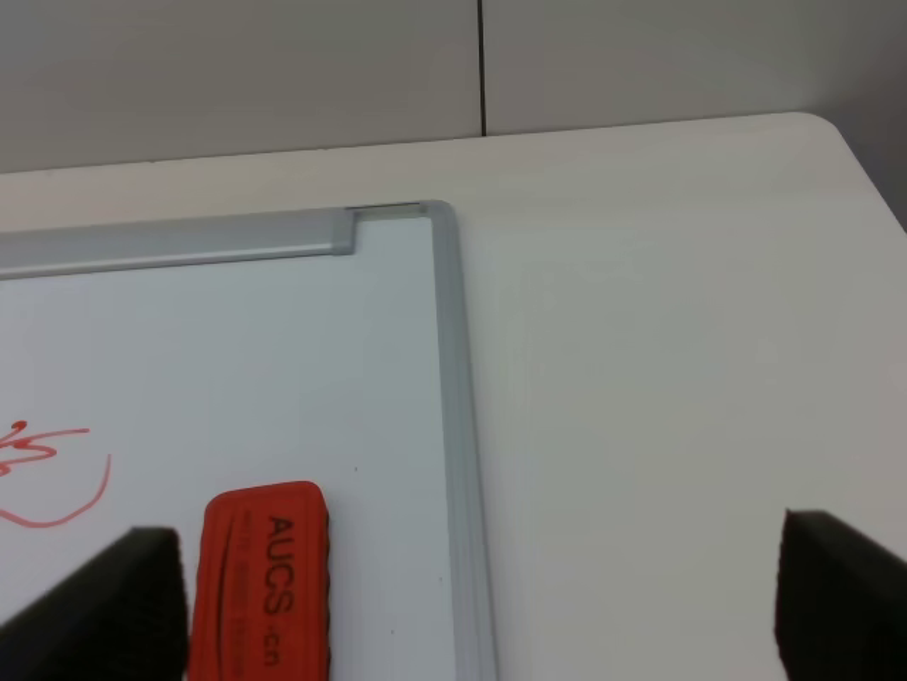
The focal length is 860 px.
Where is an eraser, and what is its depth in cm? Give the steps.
Location: (265, 582)
Opposite edges: (197, 580), (329, 580)
Size in pixels = 329 - 197 = 132 px
Actual size ≈ 5.8 cm
Depth = focal length * actual size / size in pixels = 860 * 5.8 / 132 = 37.8 cm
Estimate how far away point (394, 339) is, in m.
0.508
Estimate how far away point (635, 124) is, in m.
0.648
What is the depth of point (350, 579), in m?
0.405
